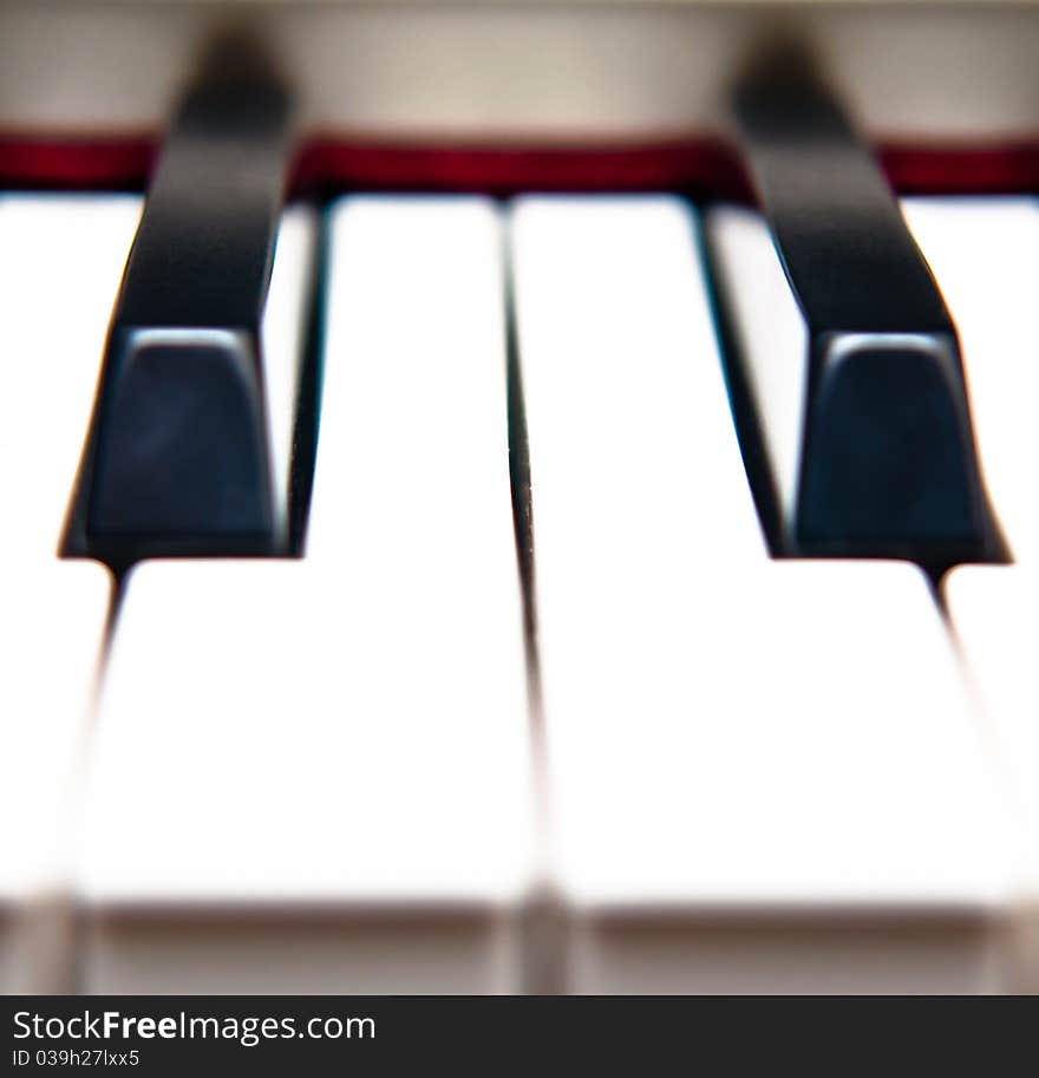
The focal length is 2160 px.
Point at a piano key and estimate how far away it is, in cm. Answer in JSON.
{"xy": [726, 671], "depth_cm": 12.5}
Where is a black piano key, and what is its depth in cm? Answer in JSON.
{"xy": [195, 337], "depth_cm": 13.4}
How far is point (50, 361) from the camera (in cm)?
15.0
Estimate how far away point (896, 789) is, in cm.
12.0
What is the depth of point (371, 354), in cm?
15.0
